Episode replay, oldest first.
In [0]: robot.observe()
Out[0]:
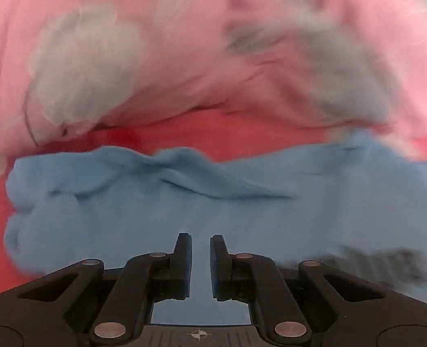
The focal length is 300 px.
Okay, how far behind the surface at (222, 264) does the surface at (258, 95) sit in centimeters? 26.9 cm
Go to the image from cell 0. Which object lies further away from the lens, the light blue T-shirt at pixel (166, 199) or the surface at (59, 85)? the light blue T-shirt at pixel (166, 199)
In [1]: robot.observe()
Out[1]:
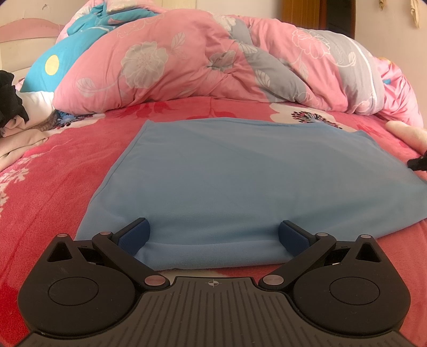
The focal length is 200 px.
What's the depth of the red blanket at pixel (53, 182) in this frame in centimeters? 16.9 cm
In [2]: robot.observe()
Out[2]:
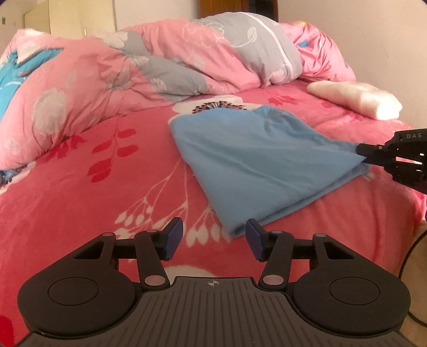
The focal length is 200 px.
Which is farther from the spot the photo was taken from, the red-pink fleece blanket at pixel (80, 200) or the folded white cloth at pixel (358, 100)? the folded white cloth
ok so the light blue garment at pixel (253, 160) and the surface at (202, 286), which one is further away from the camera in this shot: the light blue garment at pixel (253, 160)
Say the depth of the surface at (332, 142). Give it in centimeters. 26.8 cm
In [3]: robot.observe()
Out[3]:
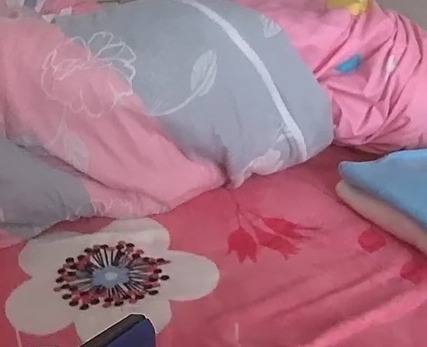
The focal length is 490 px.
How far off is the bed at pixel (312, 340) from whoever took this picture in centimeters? 43.0 cm
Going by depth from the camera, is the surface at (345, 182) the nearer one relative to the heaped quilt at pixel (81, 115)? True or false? false
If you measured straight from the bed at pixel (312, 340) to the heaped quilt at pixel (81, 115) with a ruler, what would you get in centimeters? 35.7 cm
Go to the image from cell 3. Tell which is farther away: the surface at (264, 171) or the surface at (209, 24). the surface at (264, 171)
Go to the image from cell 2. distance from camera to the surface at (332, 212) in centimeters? 17.8 cm
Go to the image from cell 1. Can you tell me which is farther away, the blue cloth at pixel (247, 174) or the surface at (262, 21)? the surface at (262, 21)
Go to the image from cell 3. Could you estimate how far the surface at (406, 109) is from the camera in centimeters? 73.5 cm
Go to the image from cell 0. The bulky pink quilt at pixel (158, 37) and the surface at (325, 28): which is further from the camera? the surface at (325, 28)
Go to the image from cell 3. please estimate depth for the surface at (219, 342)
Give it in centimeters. 43.7 cm
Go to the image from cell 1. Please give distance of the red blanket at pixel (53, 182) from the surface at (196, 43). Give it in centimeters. 38.1 cm
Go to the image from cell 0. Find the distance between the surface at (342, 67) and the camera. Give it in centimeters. 34.4 cm
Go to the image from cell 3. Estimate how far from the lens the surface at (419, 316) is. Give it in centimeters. 45.3 cm
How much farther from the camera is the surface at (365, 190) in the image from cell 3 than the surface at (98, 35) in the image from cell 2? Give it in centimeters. 27.4 cm
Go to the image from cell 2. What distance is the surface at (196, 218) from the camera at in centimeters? 19.5 cm
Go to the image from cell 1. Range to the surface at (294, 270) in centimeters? 6.4 cm
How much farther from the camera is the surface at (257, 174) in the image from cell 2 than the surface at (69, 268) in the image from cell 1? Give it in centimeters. 17.9 cm
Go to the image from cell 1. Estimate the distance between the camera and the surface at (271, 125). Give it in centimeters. 33.6 cm
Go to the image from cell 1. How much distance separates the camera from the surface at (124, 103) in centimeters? 37.8 cm
